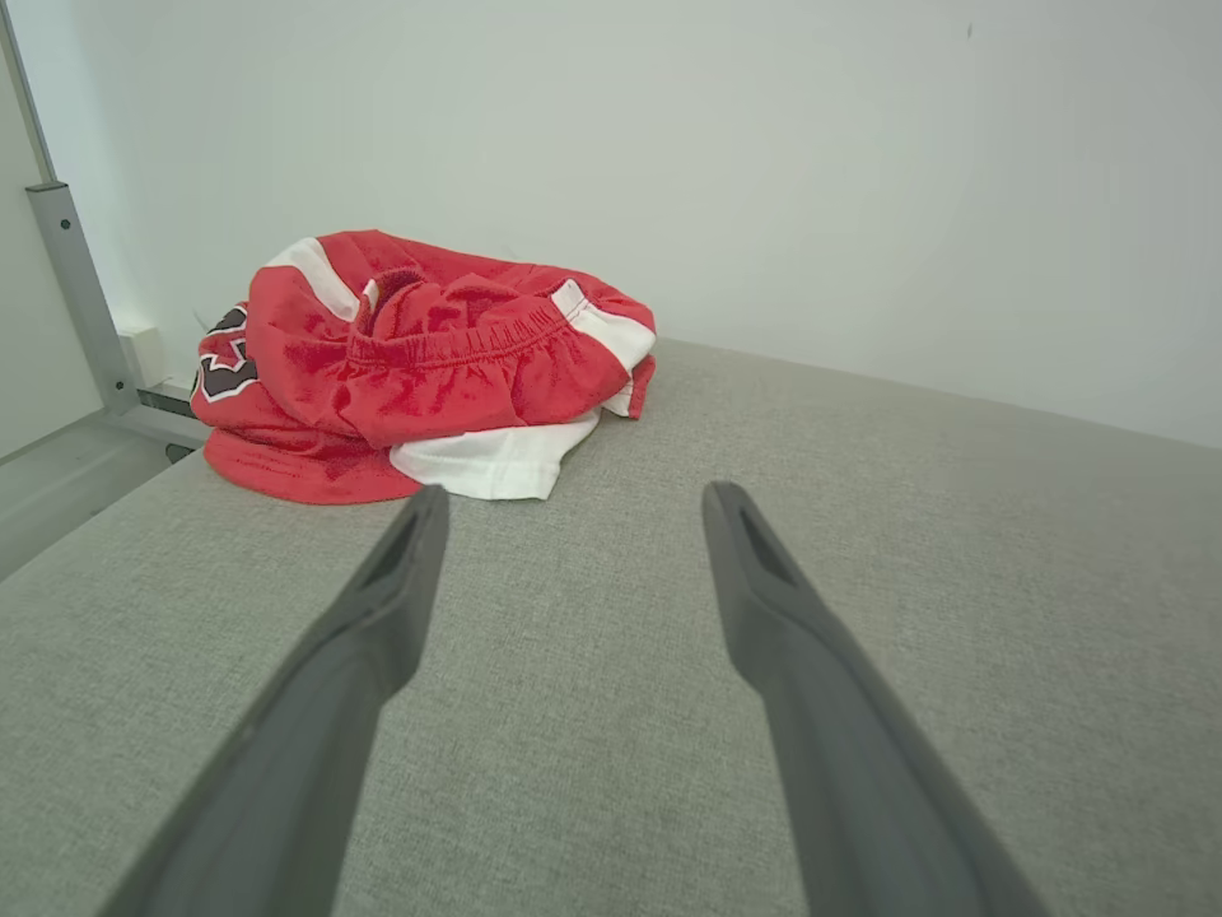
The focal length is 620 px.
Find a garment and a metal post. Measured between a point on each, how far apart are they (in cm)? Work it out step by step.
Garment: at (416, 364), depth: about 31.6 cm
Metal post: at (77, 301), depth: about 79.2 cm
Difference in the image plane: about 60.3 cm
Depth difference = 79.2 - 31.6 = 47.6 cm
Straight-line distance = sqrt(difference in the image plane^2 + depth difference^2) = sqrt(60.3^2 + 47.6^2) = 76.8 cm
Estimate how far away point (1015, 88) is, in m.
0.494
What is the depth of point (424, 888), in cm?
18.0
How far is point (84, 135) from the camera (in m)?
0.758
